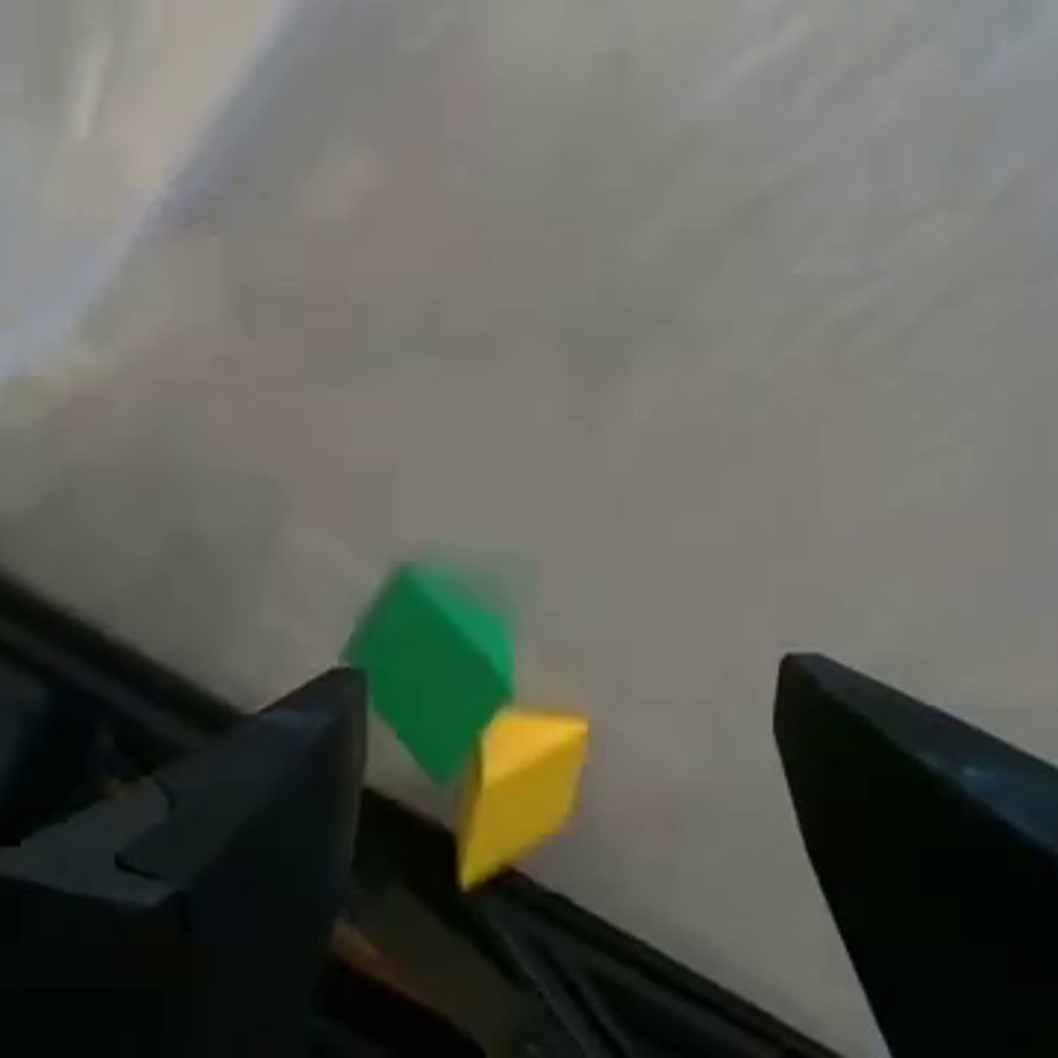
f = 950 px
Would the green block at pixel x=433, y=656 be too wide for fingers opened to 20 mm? Yep.
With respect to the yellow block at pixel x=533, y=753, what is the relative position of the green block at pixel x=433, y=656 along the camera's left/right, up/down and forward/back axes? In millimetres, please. Left by 23 mm / up by 23 mm / back by 5 mm.
